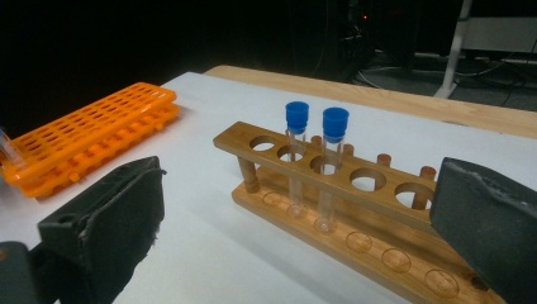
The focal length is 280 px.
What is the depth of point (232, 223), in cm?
27.7
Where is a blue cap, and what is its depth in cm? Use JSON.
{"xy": [296, 108], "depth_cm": 18.7}
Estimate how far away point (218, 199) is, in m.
0.307
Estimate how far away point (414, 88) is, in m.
1.680
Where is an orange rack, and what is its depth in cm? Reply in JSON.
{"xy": [66, 148], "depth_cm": 35.7}
